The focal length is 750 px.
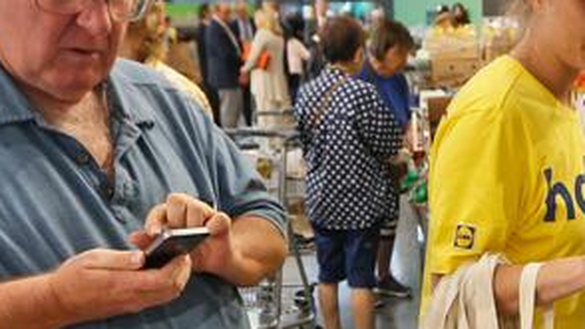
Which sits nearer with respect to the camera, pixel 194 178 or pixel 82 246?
pixel 82 246

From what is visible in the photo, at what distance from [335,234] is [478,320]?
10.4 ft

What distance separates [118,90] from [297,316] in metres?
3.57

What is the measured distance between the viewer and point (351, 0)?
20034mm

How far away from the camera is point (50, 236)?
1.29 meters

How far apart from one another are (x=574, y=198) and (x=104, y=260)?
913 mm

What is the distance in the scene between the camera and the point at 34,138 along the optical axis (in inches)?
52.4

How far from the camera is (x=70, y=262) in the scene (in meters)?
1.16

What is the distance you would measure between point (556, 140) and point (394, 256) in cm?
499

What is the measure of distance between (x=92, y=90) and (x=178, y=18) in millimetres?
15635

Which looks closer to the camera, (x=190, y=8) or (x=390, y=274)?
(x=390, y=274)

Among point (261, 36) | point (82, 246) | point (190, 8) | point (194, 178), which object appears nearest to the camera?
point (82, 246)

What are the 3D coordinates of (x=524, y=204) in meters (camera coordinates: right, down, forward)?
(0.45, 0.08, 1.41)

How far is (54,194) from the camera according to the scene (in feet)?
4.31

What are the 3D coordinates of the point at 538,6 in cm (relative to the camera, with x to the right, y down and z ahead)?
(50, -32, 149)

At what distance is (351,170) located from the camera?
424 centimetres

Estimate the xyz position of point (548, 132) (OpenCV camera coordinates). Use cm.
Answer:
(51, -6, 143)

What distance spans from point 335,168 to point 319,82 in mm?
531

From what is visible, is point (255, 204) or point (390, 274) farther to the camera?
point (390, 274)

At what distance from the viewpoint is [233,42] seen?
11773 millimetres

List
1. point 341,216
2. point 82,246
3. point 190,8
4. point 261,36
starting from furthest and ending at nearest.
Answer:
point 190,8 → point 261,36 → point 341,216 → point 82,246

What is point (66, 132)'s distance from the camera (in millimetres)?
1353

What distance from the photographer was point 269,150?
4.77m
